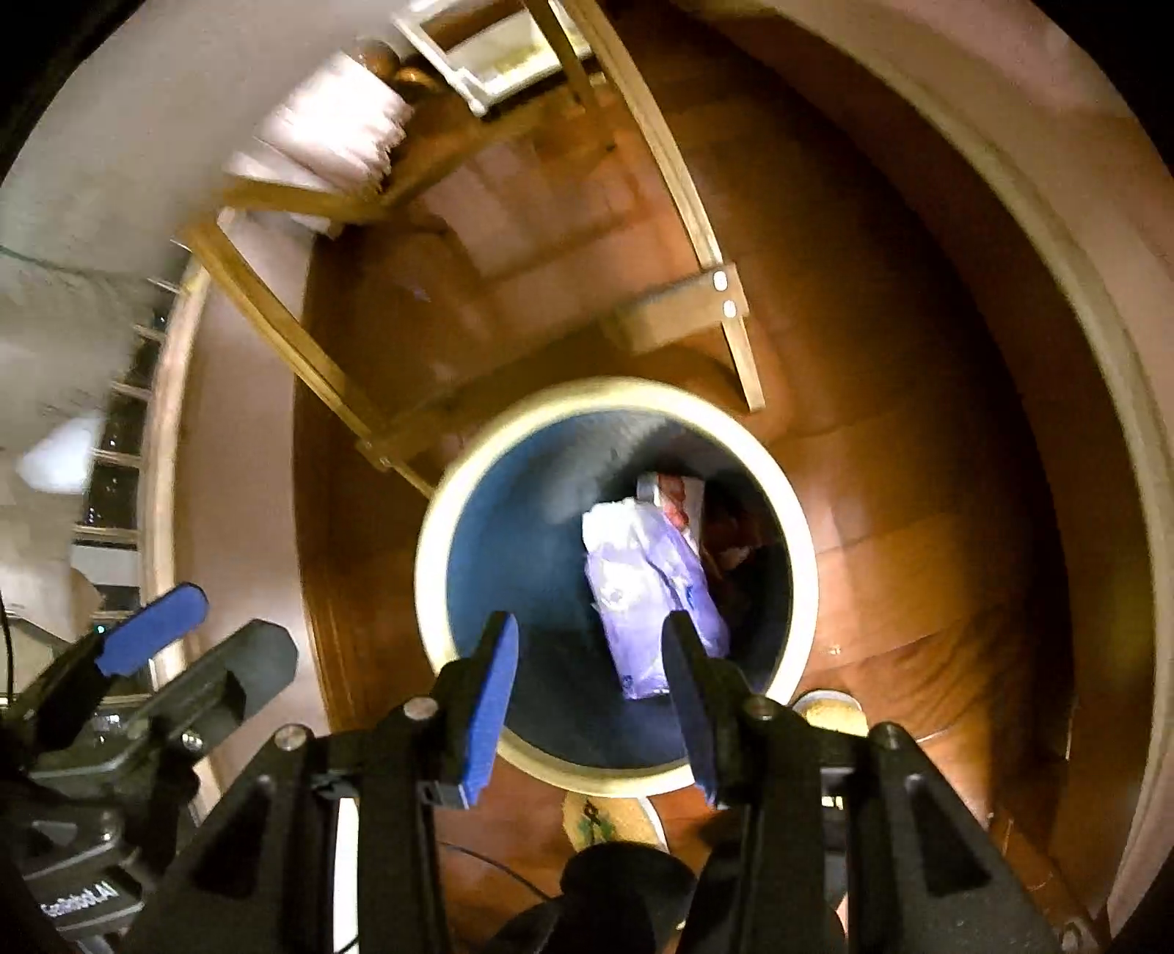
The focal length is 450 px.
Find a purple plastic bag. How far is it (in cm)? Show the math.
Pixel: (646, 574)
Edges: (596, 609), (704, 575)
Size in the image = √((704 - 596)² + (609 - 575)²) = 113 px
Real size ≈ 8.7 cm
Depth = focal length · real size / size in the image = 450 · 8.7 / 113 = 34.6 cm
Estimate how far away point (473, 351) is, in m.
0.597
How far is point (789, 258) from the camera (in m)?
0.428
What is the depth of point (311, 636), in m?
0.576
